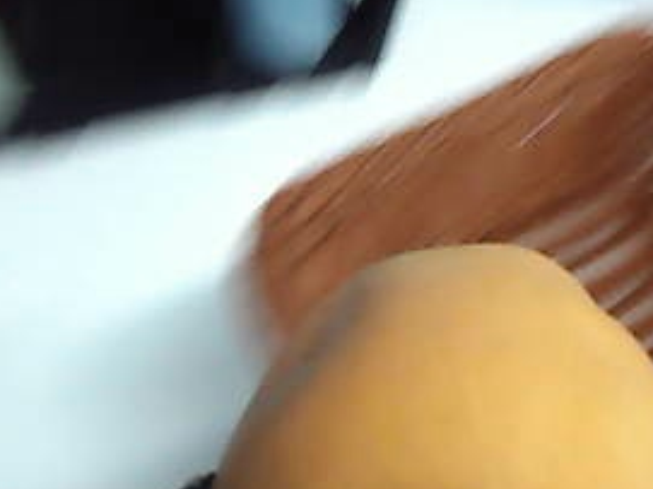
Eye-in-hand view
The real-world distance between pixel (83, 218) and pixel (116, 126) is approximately 5.9 centimetres.
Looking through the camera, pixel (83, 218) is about 51.8 centimetres away.
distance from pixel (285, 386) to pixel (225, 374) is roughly 37.5 centimetres
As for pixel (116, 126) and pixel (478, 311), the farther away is pixel (116, 126).
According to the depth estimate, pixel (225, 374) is 48.3 centimetres from the camera.
